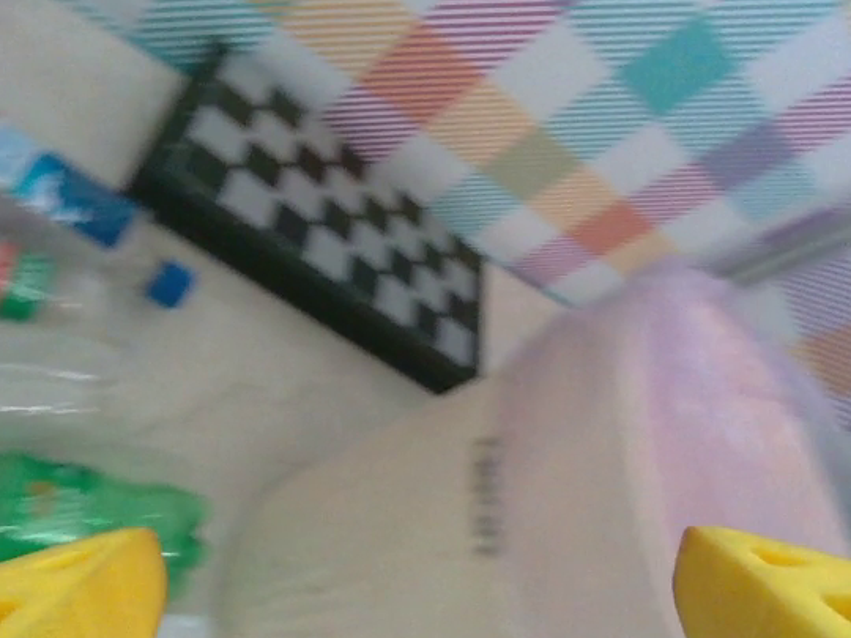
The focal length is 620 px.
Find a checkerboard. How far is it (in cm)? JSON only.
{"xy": [241, 152], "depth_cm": 49.4}
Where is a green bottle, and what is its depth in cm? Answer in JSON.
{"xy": [0, 506], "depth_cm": 27.6}
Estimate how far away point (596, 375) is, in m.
0.226
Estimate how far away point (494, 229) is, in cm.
78.6
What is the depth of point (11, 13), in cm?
44.0
